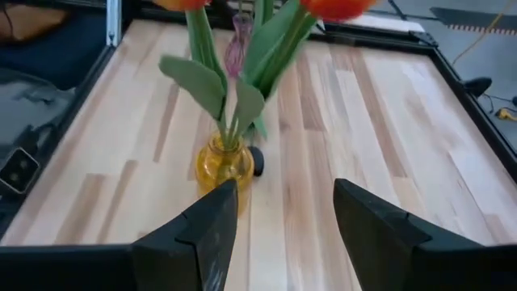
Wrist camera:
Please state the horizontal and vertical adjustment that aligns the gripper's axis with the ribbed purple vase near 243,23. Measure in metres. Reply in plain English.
Aligning the claw with the ribbed purple vase near 243,23 in the gripper's frame takes 0.042 metres left and 0.095 metres up.
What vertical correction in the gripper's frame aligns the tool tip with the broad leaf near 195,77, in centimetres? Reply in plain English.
The TCP, moving up or down in the gripper's own frame to center on the broad leaf near 195,77, needs to go 4.4 centimetres up.
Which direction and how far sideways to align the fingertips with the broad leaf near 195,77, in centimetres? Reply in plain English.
Taken left-right from the claw, the broad leaf near 195,77 is located 4.0 centimetres left.
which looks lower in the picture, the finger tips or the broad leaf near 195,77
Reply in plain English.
In the picture, the finger tips appear lower than the broad leaf near 195,77.
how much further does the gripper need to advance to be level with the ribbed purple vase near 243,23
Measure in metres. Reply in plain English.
Moving straight along its axis, the tool tip reaches the level of the ribbed purple vase near 243,23 after 0.377 metres.
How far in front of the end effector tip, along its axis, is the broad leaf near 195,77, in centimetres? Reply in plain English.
The gripper's remaining advance to be level with the broad leaf near 195,77 is 2.1 centimetres.
